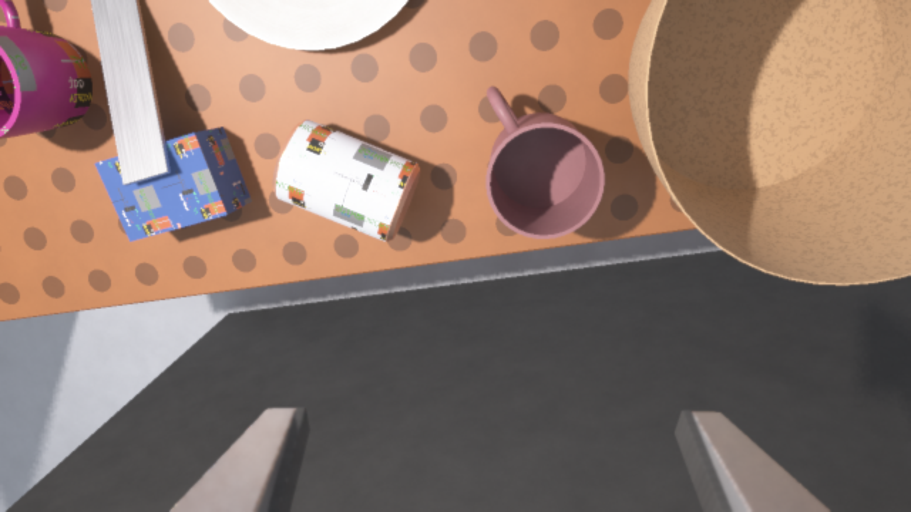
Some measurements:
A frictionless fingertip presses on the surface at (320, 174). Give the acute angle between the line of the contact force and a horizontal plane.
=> around 79 degrees
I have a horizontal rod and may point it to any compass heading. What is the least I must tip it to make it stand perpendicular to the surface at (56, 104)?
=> around 2 degrees
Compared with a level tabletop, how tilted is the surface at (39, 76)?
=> around 89 degrees
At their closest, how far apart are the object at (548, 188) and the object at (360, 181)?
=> around 2.3 in
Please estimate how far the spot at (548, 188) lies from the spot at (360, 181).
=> around 6.8 in
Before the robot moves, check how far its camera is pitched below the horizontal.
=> around 72 degrees
